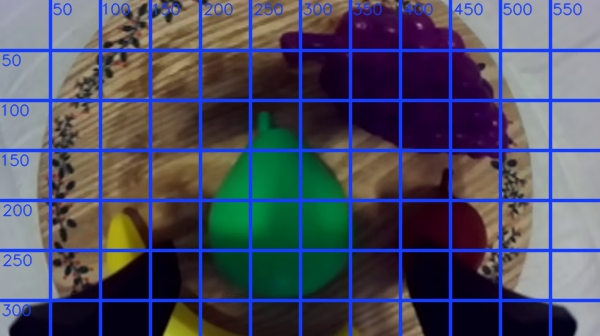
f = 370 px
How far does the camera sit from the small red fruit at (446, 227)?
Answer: 15.6 centimetres
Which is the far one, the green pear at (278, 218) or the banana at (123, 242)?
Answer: The banana
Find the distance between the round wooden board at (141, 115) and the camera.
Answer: 19.4 centimetres
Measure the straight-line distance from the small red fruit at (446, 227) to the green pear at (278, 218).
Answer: 7.7 centimetres
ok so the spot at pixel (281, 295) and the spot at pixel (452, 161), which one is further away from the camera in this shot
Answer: The spot at pixel (452, 161)
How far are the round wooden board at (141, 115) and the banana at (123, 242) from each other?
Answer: 7.3 centimetres
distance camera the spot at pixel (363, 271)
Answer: 19.4 centimetres
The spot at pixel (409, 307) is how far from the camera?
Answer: 18.9 centimetres
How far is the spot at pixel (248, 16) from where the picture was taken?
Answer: 19.8 centimetres
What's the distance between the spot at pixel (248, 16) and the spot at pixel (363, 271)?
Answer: 15.9 centimetres
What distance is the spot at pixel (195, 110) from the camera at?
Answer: 19.6 centimetres
